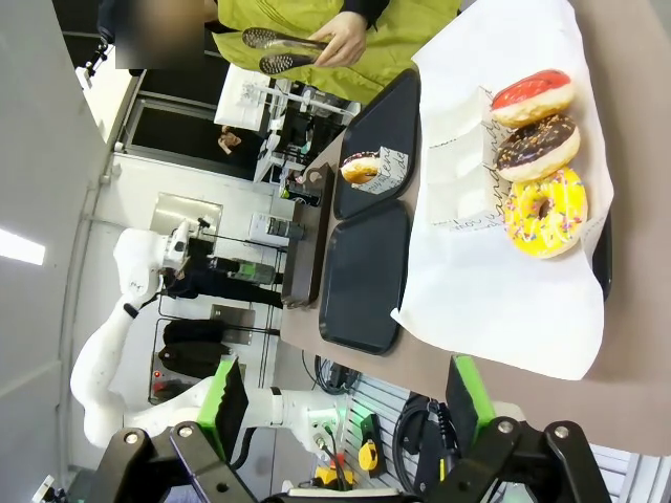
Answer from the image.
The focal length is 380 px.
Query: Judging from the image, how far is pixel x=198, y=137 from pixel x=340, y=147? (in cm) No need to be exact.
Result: 370cm
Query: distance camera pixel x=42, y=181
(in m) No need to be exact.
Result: 2.15m
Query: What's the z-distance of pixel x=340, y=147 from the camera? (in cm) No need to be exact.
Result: 85cm
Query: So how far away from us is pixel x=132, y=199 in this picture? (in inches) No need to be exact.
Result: 146in
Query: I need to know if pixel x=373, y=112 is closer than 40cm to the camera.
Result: No
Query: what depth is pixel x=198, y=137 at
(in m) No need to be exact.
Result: 4.02m
